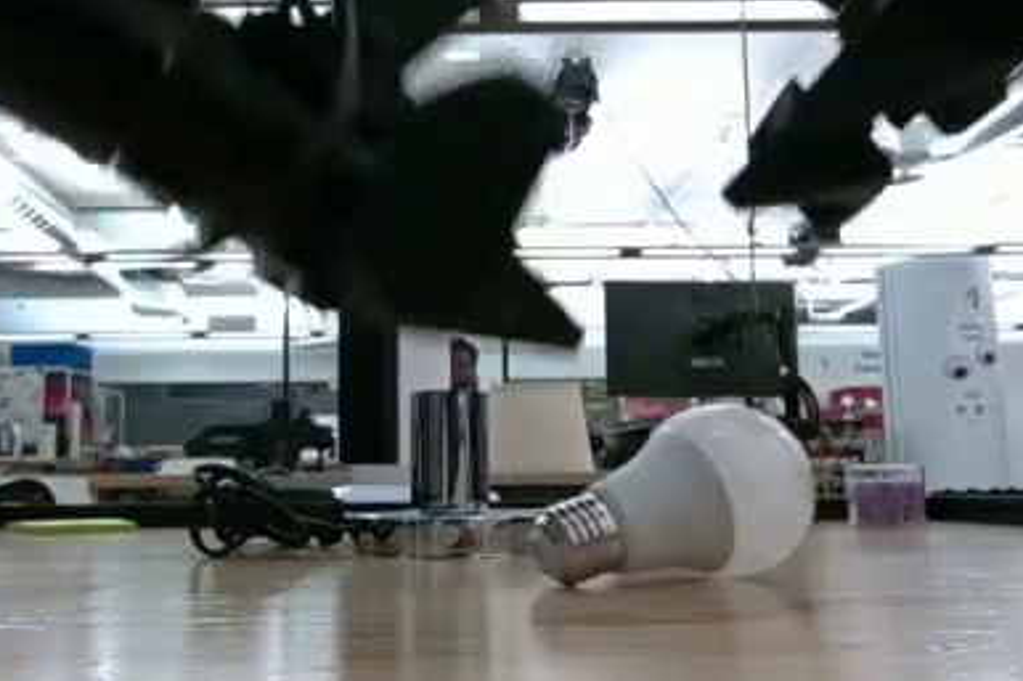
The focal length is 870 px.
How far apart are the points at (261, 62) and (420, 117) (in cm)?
6.6
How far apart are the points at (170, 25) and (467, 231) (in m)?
0.103
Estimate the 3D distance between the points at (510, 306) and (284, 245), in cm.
7.6
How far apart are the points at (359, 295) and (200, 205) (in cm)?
7.3
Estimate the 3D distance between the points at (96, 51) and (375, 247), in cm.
9.7
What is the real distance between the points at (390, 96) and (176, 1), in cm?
6.1
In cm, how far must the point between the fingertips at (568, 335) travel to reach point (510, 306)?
3.3
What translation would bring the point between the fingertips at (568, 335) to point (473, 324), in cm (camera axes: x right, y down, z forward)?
-3.6, -0.2, -2.8
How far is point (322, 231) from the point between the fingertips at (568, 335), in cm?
10.0
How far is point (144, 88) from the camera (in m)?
0.230
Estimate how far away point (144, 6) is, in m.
0.221
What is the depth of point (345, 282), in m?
0.206
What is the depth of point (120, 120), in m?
0.226
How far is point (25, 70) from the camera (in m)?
0.219
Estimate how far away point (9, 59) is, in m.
0.217
